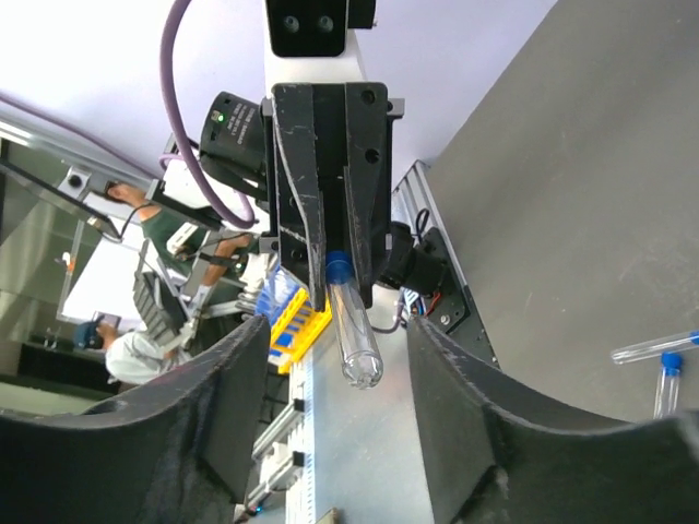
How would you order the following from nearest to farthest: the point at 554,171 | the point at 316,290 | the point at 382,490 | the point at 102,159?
the point at 316,290 → the point at 554,171 → the point at 382,490 → the point at 102,159

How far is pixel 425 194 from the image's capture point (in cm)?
80.0

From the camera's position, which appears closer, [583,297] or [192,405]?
[192,405]

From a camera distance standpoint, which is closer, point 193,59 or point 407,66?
point 193,59

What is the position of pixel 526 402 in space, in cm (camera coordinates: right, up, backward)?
(3.2, -2.4, -7.5)

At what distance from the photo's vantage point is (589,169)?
0.486m

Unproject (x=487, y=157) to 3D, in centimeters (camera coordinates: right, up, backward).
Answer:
(21.7, 17.0, -67.1)

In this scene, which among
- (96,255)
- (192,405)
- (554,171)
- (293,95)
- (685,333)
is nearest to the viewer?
(192,405)

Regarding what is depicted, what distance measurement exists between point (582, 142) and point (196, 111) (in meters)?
0.604

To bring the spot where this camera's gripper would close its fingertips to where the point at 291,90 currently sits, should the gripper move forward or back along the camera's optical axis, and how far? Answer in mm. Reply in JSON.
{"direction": "forward", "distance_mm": 67}

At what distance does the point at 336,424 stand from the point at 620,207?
1.949 ft

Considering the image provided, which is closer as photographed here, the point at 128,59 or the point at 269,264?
the point at 128,59

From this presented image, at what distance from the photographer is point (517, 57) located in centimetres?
68.9

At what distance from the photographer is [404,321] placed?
717mm

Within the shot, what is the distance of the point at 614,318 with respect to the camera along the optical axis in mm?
401

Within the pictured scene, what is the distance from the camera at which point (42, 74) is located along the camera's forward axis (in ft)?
2.269

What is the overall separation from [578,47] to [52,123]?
2.806 ft

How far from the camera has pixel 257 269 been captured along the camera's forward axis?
5.282 ft

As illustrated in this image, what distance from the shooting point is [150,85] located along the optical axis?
0.704 m

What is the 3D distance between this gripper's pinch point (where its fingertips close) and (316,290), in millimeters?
31

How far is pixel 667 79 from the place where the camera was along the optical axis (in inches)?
17.15

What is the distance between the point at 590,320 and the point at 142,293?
807 mm

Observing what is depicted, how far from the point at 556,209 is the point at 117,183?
0.777 meters

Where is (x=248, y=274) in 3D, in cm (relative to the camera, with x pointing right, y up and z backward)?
(-37.9, -3.3, -161.0)

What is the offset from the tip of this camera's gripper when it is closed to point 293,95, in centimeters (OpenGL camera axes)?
(-2.5, 10.6, -6.7)

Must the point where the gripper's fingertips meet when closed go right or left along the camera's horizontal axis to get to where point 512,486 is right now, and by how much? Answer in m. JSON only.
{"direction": "right", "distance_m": 0.026}

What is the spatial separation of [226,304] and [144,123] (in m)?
2.545
